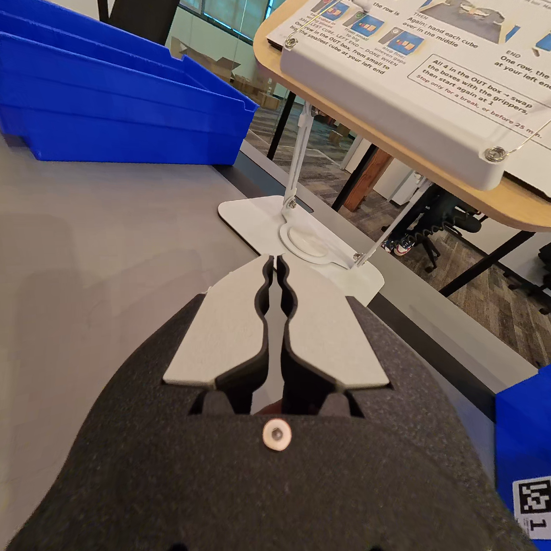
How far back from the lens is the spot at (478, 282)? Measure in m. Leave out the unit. 2.664
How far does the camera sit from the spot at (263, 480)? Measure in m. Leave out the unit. 0.043
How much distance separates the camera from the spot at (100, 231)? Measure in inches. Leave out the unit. 8.3
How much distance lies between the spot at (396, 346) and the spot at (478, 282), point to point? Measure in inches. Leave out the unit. 136.5
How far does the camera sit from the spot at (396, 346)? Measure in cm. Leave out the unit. 7.4
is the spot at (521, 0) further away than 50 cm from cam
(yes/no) No.
